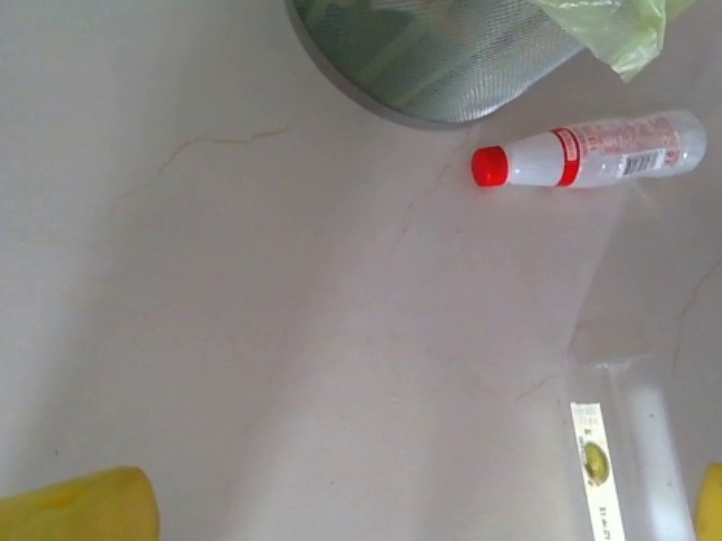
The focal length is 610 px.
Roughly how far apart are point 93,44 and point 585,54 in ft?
1.337

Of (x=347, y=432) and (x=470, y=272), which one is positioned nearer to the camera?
(x=347, y=432)

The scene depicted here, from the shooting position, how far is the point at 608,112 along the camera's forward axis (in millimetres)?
541

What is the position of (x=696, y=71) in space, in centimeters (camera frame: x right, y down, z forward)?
(34.8, -20.7, 60.0)

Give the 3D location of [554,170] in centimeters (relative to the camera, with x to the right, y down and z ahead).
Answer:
(14.8, -7.7, 45.6)

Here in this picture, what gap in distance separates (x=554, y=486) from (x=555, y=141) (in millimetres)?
257

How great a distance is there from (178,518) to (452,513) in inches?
6.80

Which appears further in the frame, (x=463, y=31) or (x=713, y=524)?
(x=463, y=31)

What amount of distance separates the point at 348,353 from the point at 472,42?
20.8 centimetres

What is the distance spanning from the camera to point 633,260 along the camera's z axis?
509 mm

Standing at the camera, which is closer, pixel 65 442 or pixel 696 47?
pixel 65 442

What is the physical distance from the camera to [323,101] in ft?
1.452

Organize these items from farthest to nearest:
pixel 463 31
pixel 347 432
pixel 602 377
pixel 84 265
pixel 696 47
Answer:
pixel 696 47 > pixel 602 377 > pixel 347 432 > pixel 84 265 > pixel 463 31

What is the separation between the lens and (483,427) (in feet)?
1.391

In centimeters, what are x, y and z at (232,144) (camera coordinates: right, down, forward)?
(-8.4, -8.4, 41.3)

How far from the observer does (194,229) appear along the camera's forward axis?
39.1 centimetres

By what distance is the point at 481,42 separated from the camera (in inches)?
13.34

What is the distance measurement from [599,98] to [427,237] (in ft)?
0.776

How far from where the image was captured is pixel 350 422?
1.293ft

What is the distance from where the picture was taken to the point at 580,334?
471 mm

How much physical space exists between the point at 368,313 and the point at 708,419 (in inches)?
12.62

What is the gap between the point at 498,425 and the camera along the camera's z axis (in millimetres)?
429

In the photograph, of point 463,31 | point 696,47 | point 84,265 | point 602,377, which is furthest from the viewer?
point 696,47
